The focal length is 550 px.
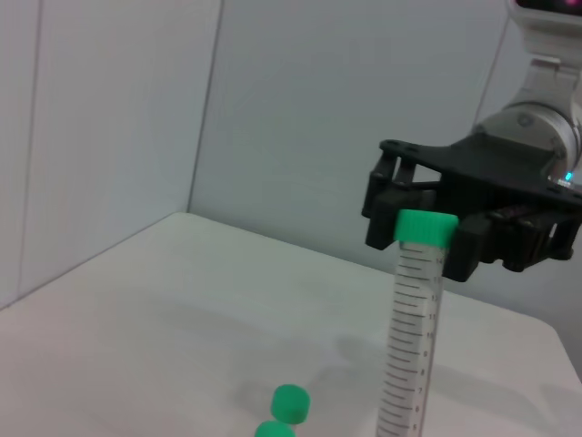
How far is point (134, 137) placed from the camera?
669 millimetres

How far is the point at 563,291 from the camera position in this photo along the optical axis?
32.48 inches

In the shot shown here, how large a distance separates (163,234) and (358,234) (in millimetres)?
299

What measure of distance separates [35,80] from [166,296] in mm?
265

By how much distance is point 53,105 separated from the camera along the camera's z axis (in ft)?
1.667

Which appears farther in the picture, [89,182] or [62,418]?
[89,182]

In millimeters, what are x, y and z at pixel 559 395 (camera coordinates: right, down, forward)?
(307, 195, 625)

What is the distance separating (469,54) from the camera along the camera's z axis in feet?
2.504

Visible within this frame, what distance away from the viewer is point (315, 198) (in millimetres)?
865

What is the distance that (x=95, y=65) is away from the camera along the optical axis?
551 millimetres

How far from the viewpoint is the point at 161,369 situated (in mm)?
498

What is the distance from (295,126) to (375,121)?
0.393 feet

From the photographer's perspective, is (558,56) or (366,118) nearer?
(558,56)

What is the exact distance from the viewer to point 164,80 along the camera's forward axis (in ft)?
2.297

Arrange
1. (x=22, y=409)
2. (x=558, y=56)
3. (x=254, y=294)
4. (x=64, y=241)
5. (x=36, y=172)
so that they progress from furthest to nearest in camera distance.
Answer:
(x=254, y=294), (x=64, y=241), (x=36, y=172), (x=22, y=409), (x=558, y=56)

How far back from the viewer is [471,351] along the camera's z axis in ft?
2.209

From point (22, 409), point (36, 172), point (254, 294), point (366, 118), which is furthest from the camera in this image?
point (366, 118)

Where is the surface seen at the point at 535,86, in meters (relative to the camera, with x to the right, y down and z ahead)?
(0.167, -0.090, 0.373)

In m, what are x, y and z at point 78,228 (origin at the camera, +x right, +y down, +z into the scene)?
(-0.226, 0.008, 0.612)

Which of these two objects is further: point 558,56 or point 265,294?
point 265,294

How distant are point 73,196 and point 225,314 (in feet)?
0.674

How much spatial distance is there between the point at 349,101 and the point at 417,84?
0.098 metres

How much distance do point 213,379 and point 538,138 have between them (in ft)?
1.092
